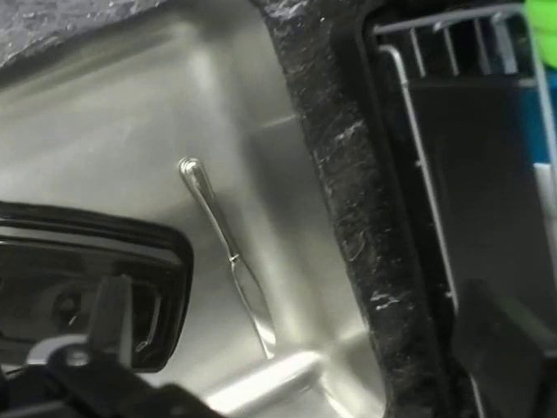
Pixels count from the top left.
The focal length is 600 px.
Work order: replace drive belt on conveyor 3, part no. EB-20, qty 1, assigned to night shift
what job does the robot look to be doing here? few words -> clearing or washing dishes
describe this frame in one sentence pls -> A wrist camera looks down at a stainless steel sink holding a table knife and a black tray-like item, with a dark stone countertop and a wire dish rack on the right.
At what distance from the camera does point <417, 40> appear? -> about 38.4 centimeters
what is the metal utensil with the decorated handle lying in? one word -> sink
Say which is nearer to the lens: the spot at <22, 289> or the knife at <228, 246>. -> the spot at <22, 289>
Please report the distance between the lens and point <239, 20>. -> about 45.1 centimeters
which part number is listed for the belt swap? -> EB-20
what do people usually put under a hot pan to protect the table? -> a trivet
